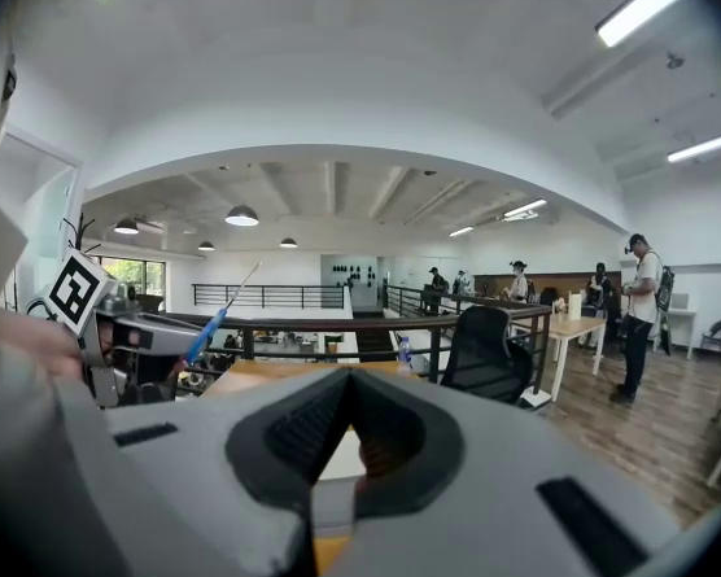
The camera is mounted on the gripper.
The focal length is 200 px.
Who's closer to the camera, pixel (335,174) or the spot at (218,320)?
the spot at (218,320)
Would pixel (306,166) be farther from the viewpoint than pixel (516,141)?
yes
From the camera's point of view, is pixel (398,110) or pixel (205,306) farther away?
pixel (205,306)
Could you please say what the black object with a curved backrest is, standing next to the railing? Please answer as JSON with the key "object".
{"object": "office chair"}
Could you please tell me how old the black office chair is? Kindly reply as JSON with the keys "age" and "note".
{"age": null, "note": "The chair's age can't be told from the photo."}
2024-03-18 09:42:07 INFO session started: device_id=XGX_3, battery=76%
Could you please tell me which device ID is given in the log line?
The device ID in the log line is XGX_3.
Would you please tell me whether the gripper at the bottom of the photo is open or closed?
Closed, or very nearly so.
